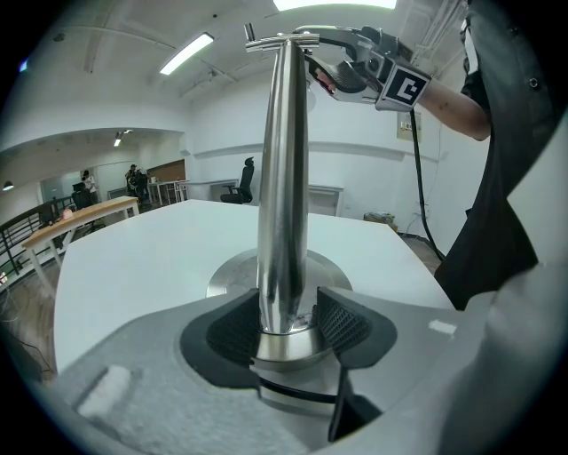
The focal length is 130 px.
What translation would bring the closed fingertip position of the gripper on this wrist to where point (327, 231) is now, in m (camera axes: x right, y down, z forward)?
(0.092, -0.033, 0.206)

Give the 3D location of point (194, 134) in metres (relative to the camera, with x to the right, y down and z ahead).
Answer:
(-2.384, -2.315, 2.724)

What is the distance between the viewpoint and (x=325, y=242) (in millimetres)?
265

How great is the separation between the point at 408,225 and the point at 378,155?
1.380 meters

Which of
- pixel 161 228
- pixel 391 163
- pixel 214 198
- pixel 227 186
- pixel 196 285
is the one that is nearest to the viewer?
pixel 196 285

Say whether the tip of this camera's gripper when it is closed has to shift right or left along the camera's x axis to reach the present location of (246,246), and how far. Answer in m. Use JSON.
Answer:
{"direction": "left", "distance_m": 0.084}

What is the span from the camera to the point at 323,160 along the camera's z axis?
2163 mm

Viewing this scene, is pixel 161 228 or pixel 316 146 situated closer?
pixel 161 228

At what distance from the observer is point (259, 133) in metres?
2.270

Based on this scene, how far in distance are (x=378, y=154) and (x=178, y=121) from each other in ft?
14.783

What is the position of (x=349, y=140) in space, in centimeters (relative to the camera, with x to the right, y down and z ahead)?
(101.5, -132.1, 183.7)

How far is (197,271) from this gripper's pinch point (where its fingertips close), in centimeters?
16.0

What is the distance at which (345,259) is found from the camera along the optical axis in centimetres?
21.0

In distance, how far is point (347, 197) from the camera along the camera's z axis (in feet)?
7.379

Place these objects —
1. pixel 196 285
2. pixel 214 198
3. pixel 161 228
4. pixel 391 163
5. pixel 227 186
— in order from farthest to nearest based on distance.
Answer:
1. pixel 214 198
2. pixel 227 186
3. pixel 391 163
4. pixel 161 228
5. pixel 196 285

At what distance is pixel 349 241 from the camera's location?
10.54 inches

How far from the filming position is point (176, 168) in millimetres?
3339

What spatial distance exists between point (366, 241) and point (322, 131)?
2305mm

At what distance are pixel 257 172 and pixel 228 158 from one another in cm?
85.6

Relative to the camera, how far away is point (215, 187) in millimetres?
3203

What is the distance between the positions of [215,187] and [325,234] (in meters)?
3.608

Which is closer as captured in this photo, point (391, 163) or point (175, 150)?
point (391, 163)

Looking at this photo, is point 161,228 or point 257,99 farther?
point 257,99

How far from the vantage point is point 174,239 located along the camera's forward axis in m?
0.255

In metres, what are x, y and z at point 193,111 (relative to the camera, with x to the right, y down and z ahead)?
(-2.423, -2.940, 2.487)

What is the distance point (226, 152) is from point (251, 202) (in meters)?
1.307

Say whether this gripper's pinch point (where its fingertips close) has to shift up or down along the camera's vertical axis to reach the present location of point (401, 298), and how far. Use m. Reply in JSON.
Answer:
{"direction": "down", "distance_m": 0.041}
